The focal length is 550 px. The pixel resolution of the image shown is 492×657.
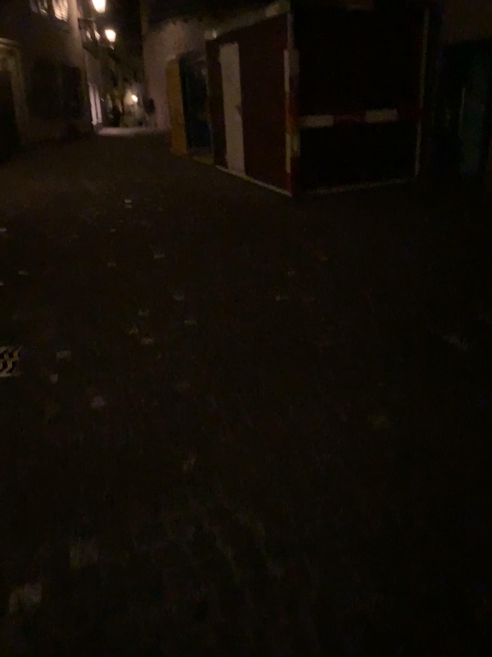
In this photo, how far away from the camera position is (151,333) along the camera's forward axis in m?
3.48

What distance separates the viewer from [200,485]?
209cm

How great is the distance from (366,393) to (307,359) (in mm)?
456

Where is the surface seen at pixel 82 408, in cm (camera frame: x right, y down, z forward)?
(-80, 43, 269)

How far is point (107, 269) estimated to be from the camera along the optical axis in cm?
488

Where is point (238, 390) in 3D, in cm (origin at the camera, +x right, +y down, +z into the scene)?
(-3, 35, 275)

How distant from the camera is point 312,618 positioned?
5.08 ft

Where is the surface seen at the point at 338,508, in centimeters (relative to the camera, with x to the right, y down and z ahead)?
(33, 66, 193)

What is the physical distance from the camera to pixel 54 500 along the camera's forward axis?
6.74 feet

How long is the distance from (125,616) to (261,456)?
83 centimetres

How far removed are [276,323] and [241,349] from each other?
415 mm

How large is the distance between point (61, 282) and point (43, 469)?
269 centimetres

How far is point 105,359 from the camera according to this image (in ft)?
10.4

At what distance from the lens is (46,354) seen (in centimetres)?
331

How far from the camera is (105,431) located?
8.15 feet

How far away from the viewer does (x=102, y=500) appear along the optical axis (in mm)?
2037

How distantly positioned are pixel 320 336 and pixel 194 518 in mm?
1607
